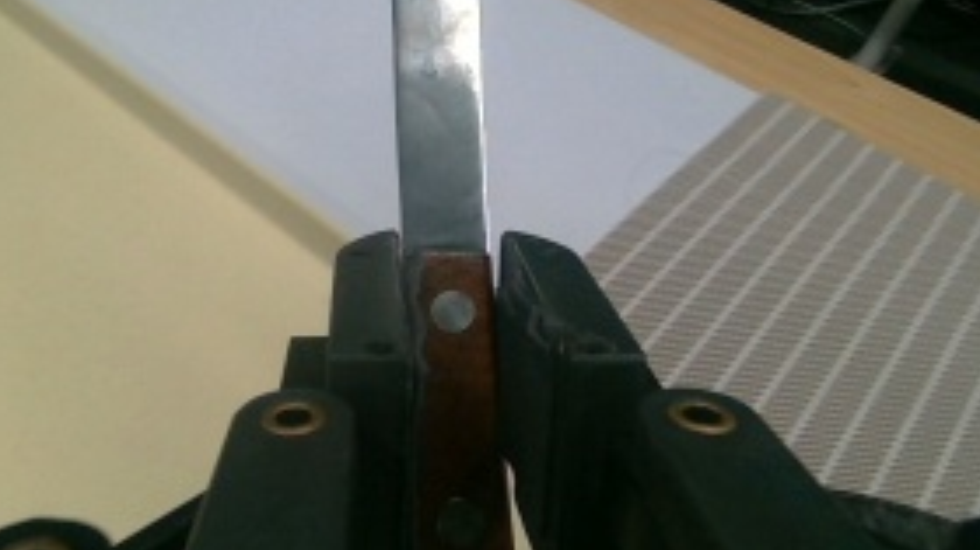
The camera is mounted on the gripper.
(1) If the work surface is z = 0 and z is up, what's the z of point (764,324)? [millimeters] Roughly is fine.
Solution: 0 mm
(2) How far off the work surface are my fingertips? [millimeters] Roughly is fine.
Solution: 118 mm
